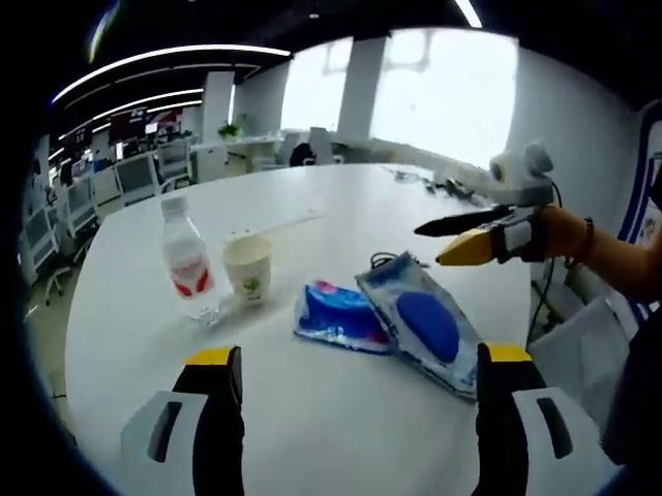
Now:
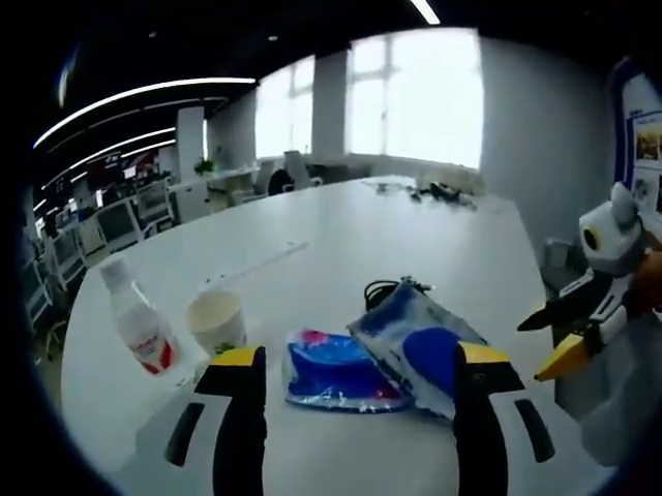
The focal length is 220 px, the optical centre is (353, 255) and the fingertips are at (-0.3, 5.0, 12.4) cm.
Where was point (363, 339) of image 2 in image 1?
[366, 288]
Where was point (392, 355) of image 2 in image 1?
[387, 305]
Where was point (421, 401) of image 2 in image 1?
[403, 345]
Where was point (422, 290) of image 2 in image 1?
[420, 265]
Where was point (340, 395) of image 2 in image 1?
[341, 332]
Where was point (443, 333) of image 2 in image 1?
[431, 300]
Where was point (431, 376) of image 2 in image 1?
[416, 329]
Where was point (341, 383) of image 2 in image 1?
[343, 323]
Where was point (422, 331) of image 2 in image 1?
[413, 292]
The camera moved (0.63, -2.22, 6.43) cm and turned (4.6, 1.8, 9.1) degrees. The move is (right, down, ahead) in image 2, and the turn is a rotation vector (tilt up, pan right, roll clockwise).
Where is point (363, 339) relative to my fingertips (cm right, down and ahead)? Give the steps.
In image 1: (366, 288)
Lens distortion: too large to triangulate
Depth by eye ≈ 20.3 cm
Right of the camera ≈ 0.9 cm
Down from the camera ≈ 8.2 cm
From the fingertips = (right, down, depth) − fingertips = (0.9, 8.2, 20.3) − (-0.3, 5.0, 12.4) = (1.2, 3.2, 7.9) cm
Between the fingers? no
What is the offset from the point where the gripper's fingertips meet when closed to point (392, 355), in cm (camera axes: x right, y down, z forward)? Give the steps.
In image 1: (387, 305)
Lens distortion: too large to triangulate
Depth by eye ≈ 19.4 cm
Right of the camera ≈ 3.7 cm
Down from the camera ≈ 9.7 cm
From the fingertips = (right, down, depth) − fingertips = (3.7, 9.7, 19.4) − (-0.3, 5.0, 12.4) = (4.0, 4.7, 7.0) cm
Between the fingers? no
